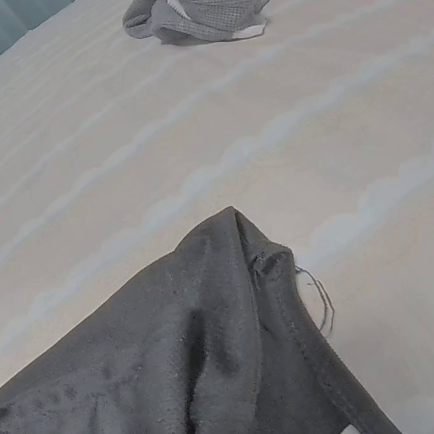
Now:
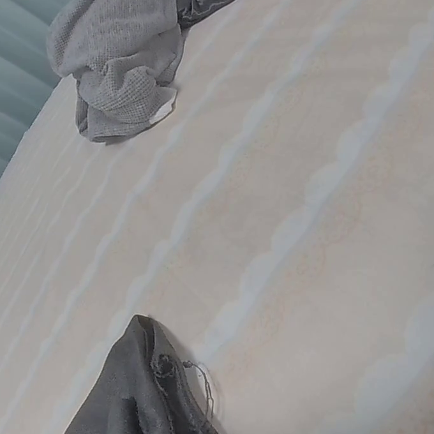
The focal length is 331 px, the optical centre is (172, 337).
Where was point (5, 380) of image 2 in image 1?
out of view
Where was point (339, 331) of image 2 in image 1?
out of view
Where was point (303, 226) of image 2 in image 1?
[431, 171]
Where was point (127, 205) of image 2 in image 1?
[193, 98]
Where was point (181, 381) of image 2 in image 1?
[290, 278]
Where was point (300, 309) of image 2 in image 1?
[430, 241]
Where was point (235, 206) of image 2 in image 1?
[351, 131]
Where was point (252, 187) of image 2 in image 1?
[371, 122]
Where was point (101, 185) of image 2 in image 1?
[150, 76]
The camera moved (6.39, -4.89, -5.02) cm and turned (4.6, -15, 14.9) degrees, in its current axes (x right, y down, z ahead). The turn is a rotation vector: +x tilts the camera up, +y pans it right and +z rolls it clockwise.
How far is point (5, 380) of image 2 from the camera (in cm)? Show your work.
Same point in image 1: out of view, so can't triangulate
Depth ≈ 35.8 cm
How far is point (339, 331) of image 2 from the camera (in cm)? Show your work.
Same point in image 1: out of view, so can't triangulate
Depth ≈ 12.2 cm
